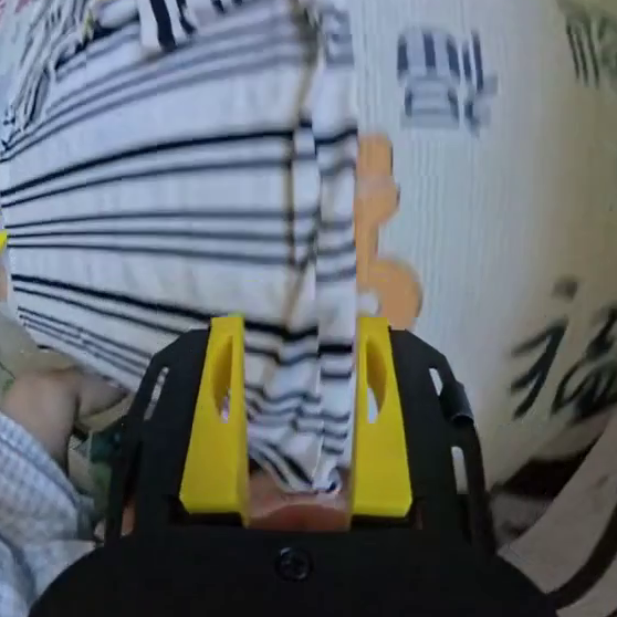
(1) Depth estimate for the spot at pixel column 353, row 170, please. [inches] Format: JSON
Solution: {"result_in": 8.5}
(2) Depth estimate for the narrow strip at column 315, row 284, please. [inches] Format: JSON
Solution: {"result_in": 9.4}
(3) Depth estimate for the spot at pixel column 418, row 295, please. [inches] Format: JSON
Solution: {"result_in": 9.0}
